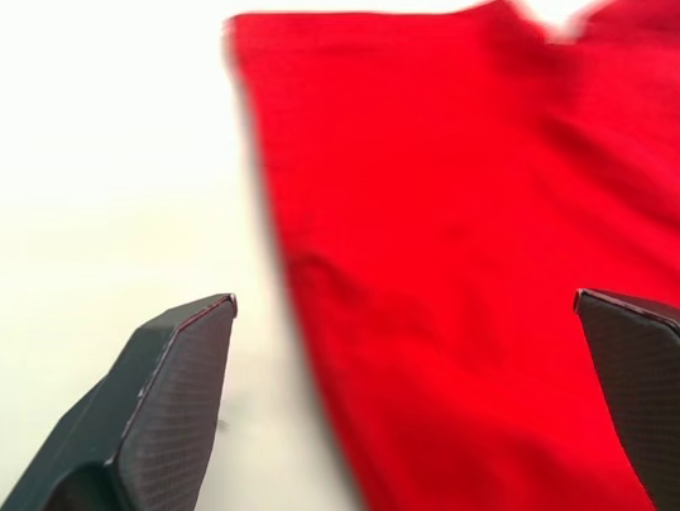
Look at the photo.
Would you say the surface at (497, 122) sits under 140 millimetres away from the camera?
no
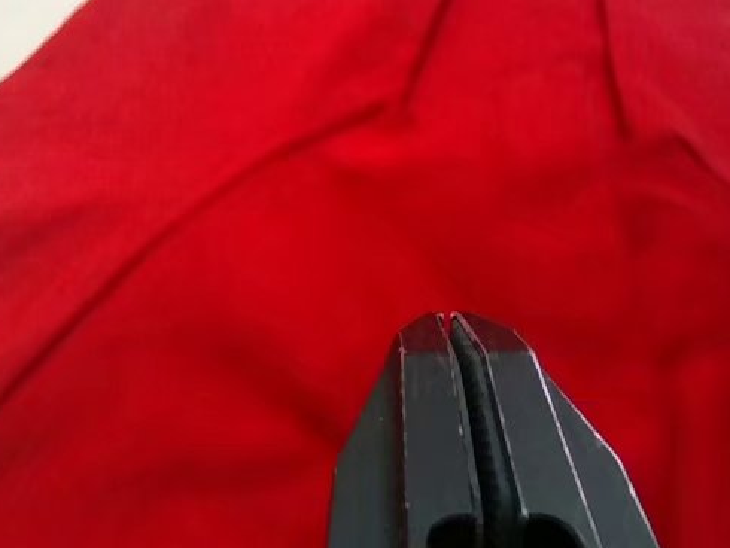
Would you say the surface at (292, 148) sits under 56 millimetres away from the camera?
no
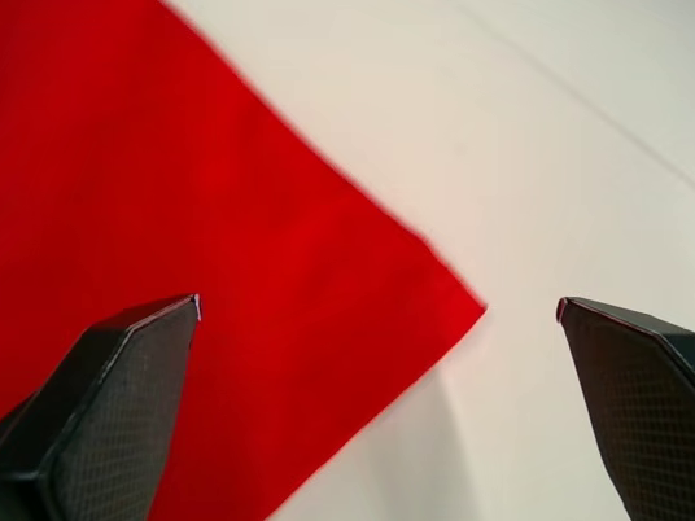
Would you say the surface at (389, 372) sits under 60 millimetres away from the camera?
no
